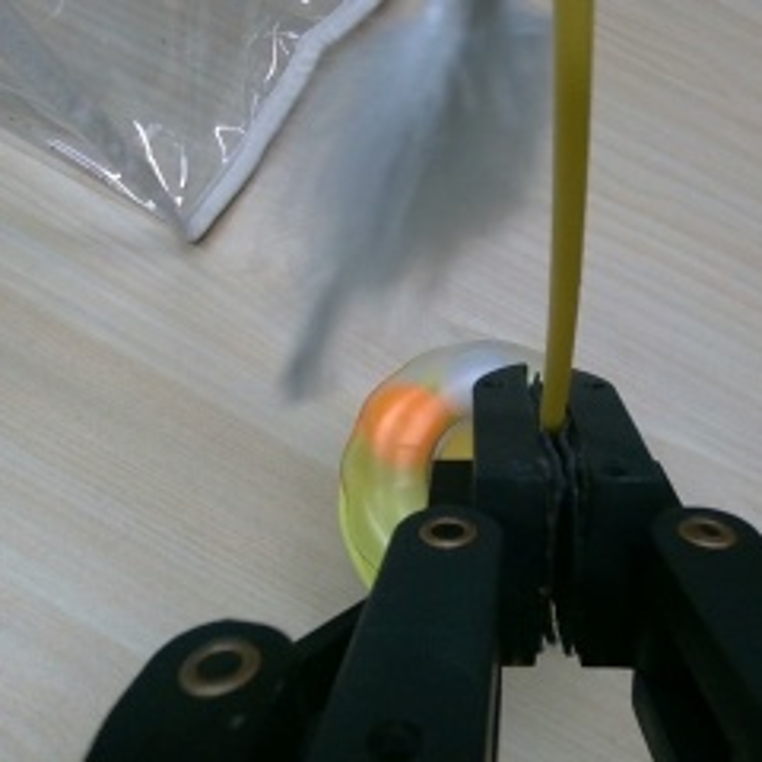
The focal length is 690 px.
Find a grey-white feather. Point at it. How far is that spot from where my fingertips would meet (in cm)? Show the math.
Where the fingertips would meet: pixel (532, 420), depth ≈ 11.2 cm
Grey-white feather: pixel (430, 103), depth ≈ 29.9 cm
Forward = object depth − fingertip depth = 29.9 − 11.2 = 18.7 cm
Right of the fingertips ≈ -3.0 cm
Down from the fingertips ≈ -12.7 cm
Total distance = √(forward² + right² + down²) = √(18.7² + (-3.0)² + (-12.7)²) = 22.8 cm
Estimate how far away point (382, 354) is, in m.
0.26
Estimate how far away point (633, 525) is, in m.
0.08
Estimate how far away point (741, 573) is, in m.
0.07
